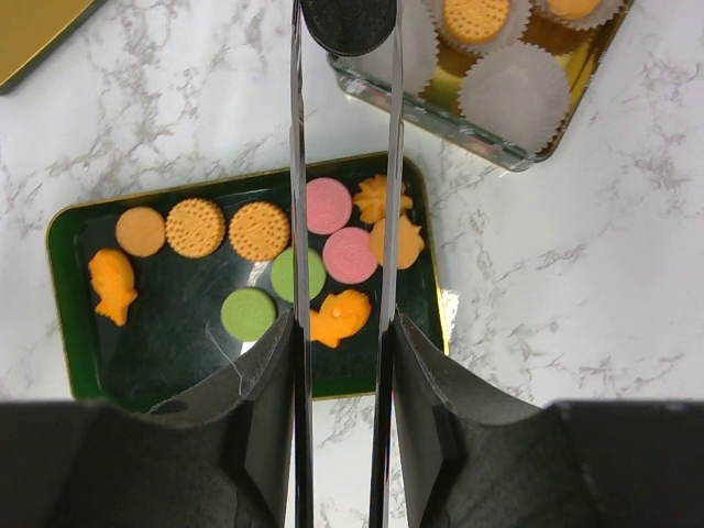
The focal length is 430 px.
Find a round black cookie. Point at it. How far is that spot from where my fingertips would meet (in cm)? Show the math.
Where the fingertips would meet: pixel (344, 325), depth ~ 14.9 cm
Round black cookie: pixel (348, 20), depth ~ 19.1 cm
Forward = object depth - fingertip depth = 19.1 - 14.9 = 4.2 cm
Right of the fingertips ~ 0.1 cm
Down from the fingertips ~ -13.0 cm
Distance = sqrt(forward**2 + right**2 + down**2) = sqrt(4.2**2 + 0.1**2 + (-13.0)**2) = 13.7 cm
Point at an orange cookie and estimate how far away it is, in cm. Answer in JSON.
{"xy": [475, 20], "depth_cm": 31.3}
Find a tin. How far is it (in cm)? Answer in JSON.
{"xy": [527, 157], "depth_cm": 28.4}
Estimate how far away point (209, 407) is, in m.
0.073
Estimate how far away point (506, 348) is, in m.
0.341
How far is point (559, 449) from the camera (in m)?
0.037
